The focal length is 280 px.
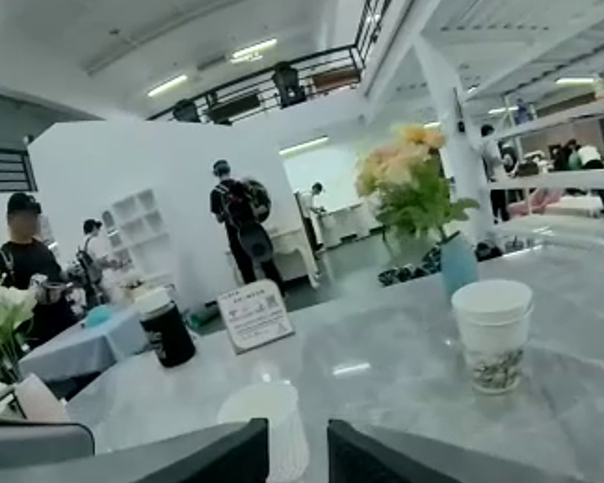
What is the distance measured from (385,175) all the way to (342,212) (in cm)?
501.0

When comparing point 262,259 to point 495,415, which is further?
point 262,259

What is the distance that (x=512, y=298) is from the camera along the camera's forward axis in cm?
21.4

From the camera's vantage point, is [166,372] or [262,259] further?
[262,259]

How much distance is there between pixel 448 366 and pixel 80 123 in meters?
4.869

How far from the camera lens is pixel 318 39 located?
5.074 m

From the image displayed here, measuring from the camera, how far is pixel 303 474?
197 mm

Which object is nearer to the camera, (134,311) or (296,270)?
(134,311)

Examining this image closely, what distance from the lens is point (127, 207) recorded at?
3421 mm

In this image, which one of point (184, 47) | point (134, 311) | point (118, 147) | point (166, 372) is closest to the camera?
point (166, 372)

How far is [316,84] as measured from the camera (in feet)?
16.426

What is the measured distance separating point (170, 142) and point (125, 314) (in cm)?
297.6

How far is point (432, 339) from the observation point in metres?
0.359

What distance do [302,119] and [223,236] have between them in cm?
270.9

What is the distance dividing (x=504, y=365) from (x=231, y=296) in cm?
44.3

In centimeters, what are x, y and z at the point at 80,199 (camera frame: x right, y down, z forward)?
(-305.1, -67.6, 330.8)

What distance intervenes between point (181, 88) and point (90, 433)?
242.68 inches

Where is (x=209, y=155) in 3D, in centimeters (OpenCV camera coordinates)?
(-120.4, -115.5, 355.9)

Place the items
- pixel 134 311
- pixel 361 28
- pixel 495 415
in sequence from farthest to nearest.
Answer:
1. pixel 361 28
2. pixel 134 311
3. pixel 495 415

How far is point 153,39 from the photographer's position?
14.948 feet

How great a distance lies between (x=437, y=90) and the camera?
261.1cm

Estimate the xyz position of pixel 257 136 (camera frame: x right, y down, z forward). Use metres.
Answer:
(-0.583, -1.409, 3.666)

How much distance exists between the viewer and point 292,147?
208.97 inches
